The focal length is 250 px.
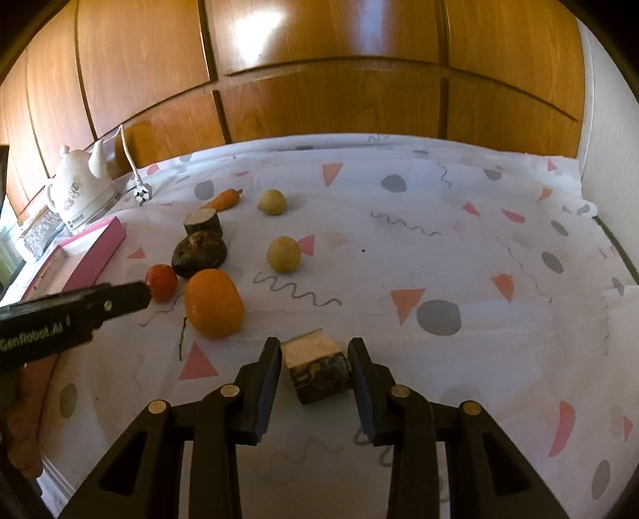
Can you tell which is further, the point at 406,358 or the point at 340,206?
the point at 340,206

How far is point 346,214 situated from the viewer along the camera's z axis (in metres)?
0.220

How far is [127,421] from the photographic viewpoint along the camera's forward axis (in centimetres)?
9.4

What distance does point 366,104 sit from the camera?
0.313m

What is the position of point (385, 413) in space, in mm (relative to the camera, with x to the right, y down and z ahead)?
(24, 45, 70)

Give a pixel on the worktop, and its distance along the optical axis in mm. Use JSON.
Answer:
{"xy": [499, 239], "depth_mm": 180}

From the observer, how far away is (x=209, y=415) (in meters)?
0.064

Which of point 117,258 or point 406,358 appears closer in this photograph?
point 406,358

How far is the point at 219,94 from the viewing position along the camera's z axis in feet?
1.033

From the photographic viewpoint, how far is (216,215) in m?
0.207

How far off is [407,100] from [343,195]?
9.38 inches

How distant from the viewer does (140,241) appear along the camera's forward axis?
8.94 inches

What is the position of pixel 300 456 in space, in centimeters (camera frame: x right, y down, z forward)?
(-0.6, 8.0, 8.9)

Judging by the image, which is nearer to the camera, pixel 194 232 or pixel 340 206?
pixel 194 232

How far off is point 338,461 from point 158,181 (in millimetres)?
512

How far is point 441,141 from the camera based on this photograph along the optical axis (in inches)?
12.51

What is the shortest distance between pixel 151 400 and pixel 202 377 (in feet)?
0.125

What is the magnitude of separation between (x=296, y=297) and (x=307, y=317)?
1.8 centimetres
